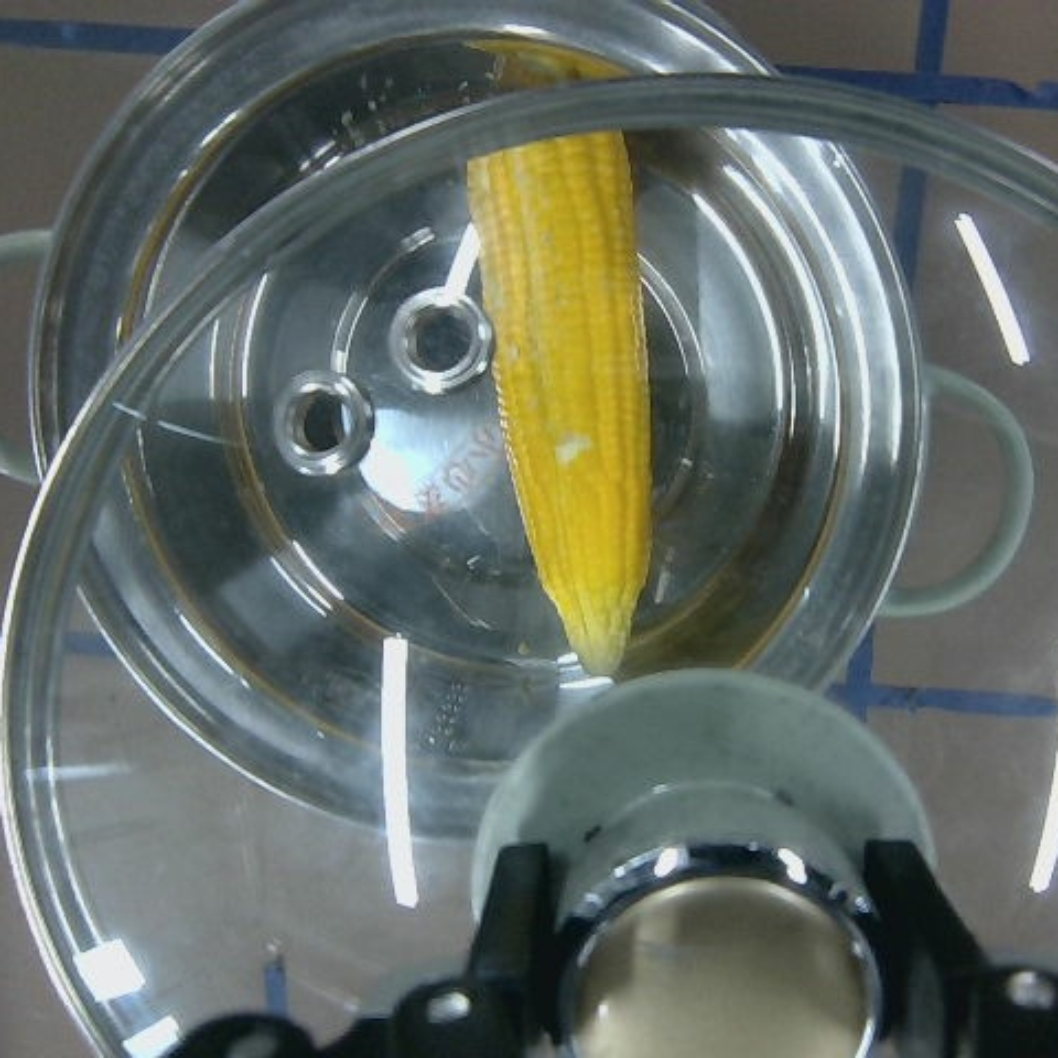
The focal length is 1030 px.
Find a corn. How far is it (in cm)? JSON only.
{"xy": [549, 203], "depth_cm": 29.5}
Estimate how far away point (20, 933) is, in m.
0.461
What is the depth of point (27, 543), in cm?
17.6
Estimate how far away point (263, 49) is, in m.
0.257
